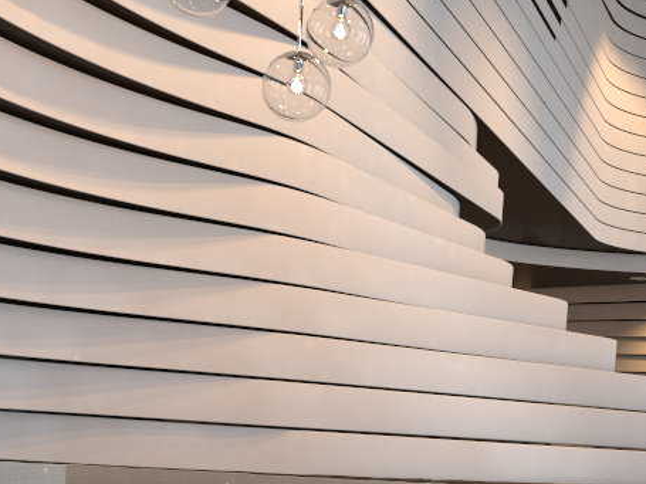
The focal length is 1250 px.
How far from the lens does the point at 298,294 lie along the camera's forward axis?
4753mm

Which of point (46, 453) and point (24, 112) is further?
point (46, 453)

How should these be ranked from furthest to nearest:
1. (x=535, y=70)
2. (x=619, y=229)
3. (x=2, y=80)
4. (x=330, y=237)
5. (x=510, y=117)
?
(x=619, y=229), (x=535, y=70), (x=510, y=117), (x=330, y=237), (x=2, y=80)

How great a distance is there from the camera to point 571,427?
5571mm

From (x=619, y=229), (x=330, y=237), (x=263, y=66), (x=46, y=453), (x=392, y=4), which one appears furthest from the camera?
(x=619, y=229)

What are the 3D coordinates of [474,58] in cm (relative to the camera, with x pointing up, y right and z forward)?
(99, 84, 715)

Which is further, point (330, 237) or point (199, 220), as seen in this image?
point (330, 237)

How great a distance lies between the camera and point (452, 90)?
6.78m

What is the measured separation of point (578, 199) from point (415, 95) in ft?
15.4

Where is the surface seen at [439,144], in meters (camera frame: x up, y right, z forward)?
(0.49, 0.59, 6.55)

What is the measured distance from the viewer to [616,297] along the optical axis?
13.2 meters

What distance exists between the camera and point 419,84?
622 cm

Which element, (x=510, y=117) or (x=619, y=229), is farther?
(x=619, y=229)

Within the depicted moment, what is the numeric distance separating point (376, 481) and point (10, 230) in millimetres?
1719

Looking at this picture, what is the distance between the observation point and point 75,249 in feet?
13.7

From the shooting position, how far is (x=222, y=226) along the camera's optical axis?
456cm

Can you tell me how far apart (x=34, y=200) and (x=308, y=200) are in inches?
46.1

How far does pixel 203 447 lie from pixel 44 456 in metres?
0.58

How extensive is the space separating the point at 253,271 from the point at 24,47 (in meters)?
1.21

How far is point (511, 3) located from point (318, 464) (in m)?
4.11

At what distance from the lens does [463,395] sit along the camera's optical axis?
5526 millimetres

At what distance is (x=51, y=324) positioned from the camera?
426 cm

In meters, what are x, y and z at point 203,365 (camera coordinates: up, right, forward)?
(-0.45, -0.43, 4.53)
